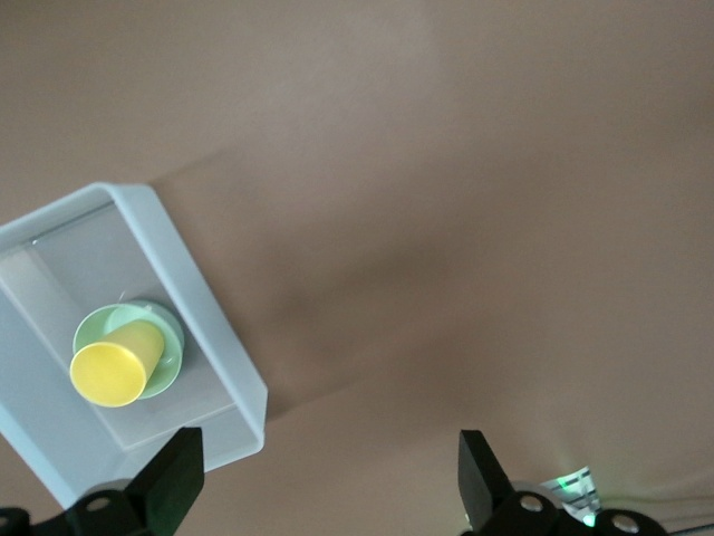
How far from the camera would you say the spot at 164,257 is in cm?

43.6 centimeters

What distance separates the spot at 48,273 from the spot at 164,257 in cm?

19.4 centimeters

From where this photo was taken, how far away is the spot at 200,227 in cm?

50.8 centimeters

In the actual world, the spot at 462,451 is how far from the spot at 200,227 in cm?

44.2 centimeters

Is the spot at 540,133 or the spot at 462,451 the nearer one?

the spot at 462,451

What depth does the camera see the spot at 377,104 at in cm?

47.7 centimeters

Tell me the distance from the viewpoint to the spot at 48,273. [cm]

51.5 centimeters

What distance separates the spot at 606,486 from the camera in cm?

66.6 centimeters

